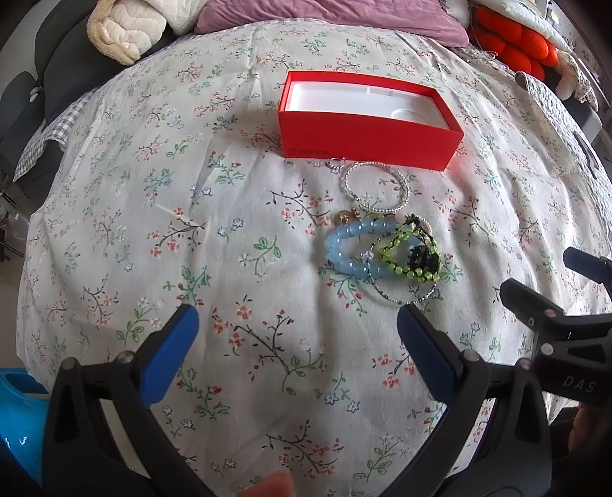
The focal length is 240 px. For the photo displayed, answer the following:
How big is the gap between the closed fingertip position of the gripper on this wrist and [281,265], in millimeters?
53

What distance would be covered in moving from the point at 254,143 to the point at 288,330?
189mm

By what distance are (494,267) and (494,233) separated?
41 mm

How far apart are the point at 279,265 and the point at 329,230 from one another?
0.05 meters

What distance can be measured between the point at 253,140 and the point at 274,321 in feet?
0.61

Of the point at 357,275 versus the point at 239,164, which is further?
the point at 239,164

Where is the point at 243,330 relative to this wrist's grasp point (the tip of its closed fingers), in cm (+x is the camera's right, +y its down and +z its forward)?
(-3.7, 2.8, 2.3)

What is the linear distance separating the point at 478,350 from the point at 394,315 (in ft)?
0.27

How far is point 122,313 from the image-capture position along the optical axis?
0.505ft

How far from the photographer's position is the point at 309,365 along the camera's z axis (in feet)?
0.46

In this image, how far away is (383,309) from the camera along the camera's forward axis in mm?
158

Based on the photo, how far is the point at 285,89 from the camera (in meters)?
0.20

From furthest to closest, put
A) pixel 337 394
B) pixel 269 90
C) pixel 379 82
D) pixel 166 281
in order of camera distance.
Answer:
pixel 269 90 > pixel 379 82 > pixel 166 281 > pixel 337 394

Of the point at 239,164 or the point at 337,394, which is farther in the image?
the point at 239,164

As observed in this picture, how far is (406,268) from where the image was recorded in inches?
6.39

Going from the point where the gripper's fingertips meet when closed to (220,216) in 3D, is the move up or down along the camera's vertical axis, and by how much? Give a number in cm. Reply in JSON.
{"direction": "up", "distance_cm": 5.5}

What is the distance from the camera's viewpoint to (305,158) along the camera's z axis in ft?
0.74

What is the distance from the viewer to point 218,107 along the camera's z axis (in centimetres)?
27.0

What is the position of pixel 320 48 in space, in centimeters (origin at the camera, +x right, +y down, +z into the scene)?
(4.4, -33.9, 31.1)

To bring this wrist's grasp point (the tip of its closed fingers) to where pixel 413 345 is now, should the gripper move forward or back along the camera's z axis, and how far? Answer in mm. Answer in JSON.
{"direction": "back", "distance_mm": 44}

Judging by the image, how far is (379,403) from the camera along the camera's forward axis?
12.5 centimetres

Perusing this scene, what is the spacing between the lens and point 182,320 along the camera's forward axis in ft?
0.30

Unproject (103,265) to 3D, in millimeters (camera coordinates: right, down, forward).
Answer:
(-192, 25, 176)

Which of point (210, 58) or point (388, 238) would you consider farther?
point (210, 58)

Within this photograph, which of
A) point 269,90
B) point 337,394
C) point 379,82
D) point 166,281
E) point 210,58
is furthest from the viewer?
point 210,58

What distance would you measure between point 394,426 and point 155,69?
2.168 ft

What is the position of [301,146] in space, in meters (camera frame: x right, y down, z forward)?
(0.006, -0.091, 0.215)
